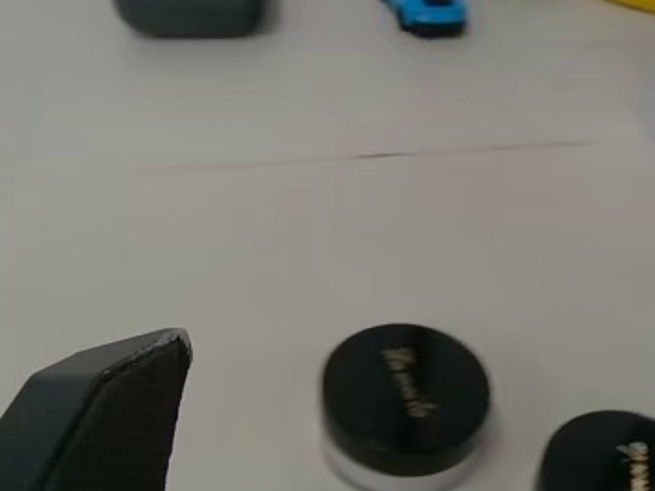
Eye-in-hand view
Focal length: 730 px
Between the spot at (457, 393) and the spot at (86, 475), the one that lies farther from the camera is the spot at (457, 393).
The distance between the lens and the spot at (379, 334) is 24 centimetres.
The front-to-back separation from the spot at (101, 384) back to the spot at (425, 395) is 15 centimetres.
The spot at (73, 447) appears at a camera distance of 7 centimetres.
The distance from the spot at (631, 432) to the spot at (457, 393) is 5 centimetres.
